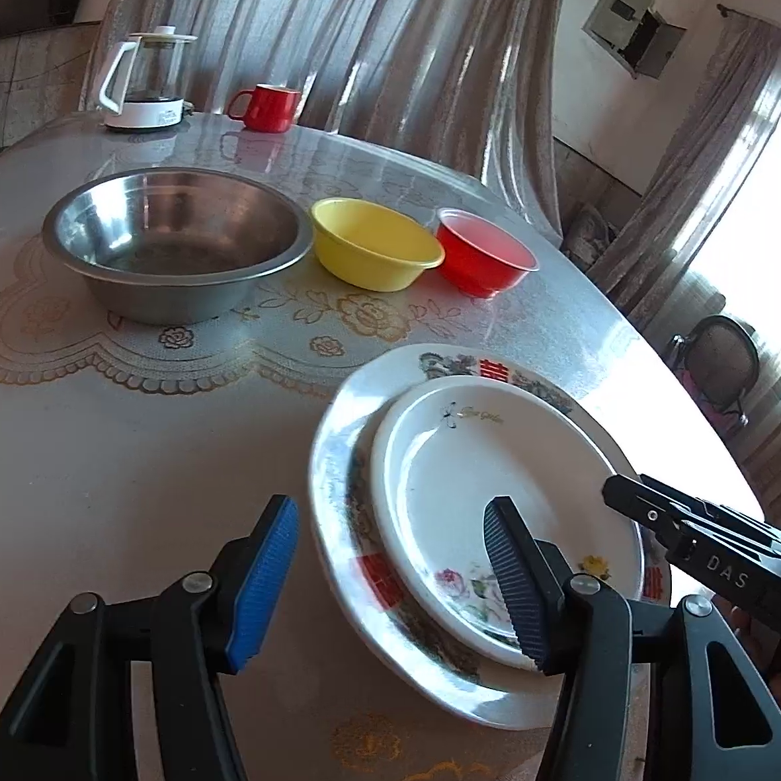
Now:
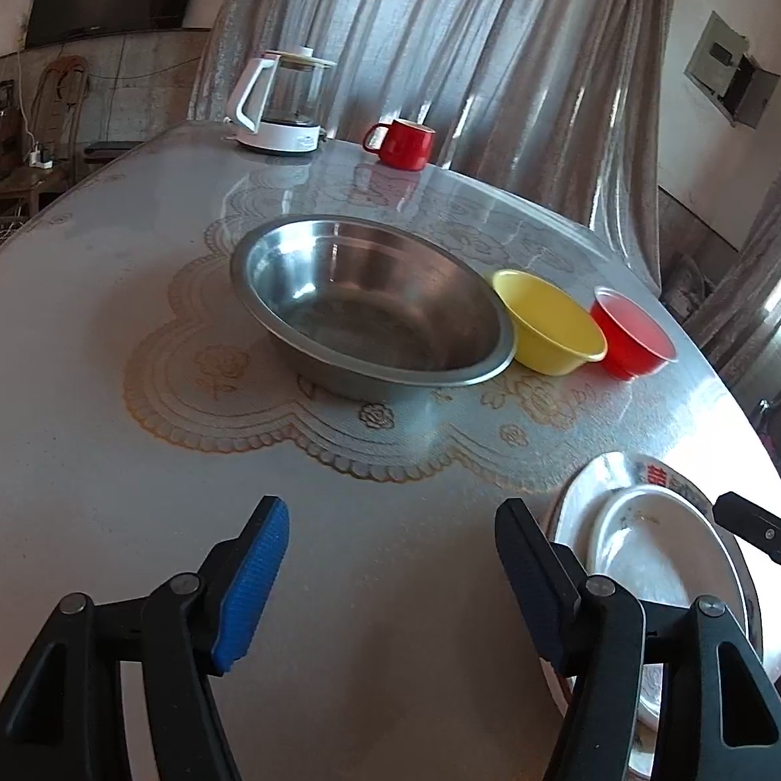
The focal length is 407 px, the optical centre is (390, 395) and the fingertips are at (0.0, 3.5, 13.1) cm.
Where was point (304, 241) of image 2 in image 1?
[117, 197]
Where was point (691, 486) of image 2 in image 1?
[545, 383]
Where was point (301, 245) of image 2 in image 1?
[114, 201]
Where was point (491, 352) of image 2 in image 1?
[283, 251]
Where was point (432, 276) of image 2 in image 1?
[238, 204]
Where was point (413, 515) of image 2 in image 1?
[195, 422]
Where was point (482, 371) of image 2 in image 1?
[268, 267]
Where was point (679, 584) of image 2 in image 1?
[531, 482]
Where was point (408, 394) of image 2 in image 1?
[204, 311]
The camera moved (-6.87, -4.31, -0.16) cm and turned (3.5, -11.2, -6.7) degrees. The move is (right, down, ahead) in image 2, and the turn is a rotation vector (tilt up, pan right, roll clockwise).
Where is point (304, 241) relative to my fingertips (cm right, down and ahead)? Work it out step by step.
In image 1: (117, 197)
Lens distortion: too large to triangulate
Depth by eye ≈ 25.8 cm
Right of the camera ≈ -5.8 cm
Down from the camera ≈ -10.5 cm
Offset = (right, down, depth) − fingertips = (-5.8, -10.5, 25.8) − (0.0, 3.5, 13.1) = (-5.8, -14.0, 12.7) cm
Between the fingers? no
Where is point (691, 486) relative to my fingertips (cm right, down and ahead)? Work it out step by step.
In image 1: (545, 383)
Lens distortion: too large to triangulate
Depth by eye ≈ 22.3 cm
Right of the camera ≈ 21.2 cm
Down from the camera ≈ 6.4 cm
Offset = (right, down, depth) − fingertips = (21.2, 6.4, 22.3) − (0.0, 3.5, 13.1) = (21.2, 2.9, 9.2) cm
Between the fingers? no
